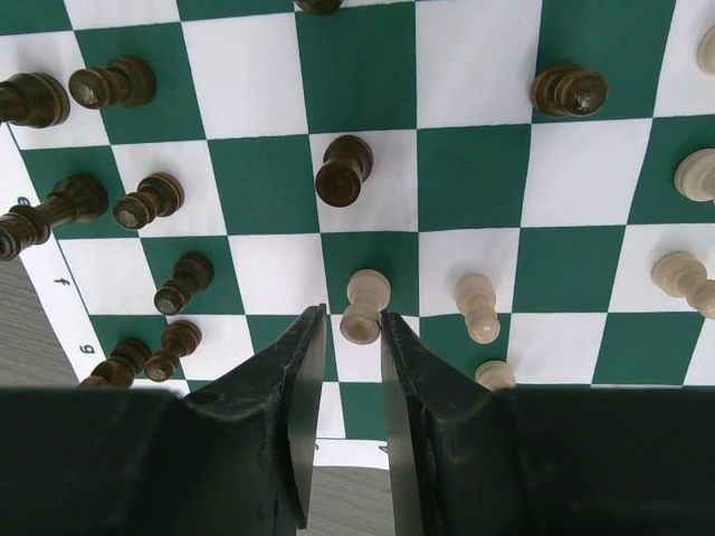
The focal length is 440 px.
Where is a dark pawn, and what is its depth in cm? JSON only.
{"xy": [127, 83], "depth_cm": 13.5}
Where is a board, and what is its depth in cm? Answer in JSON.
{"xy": [564, 209], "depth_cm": 15.3}
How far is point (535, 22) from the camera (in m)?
0.13
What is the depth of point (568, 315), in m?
0.17
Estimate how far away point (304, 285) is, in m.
0.18
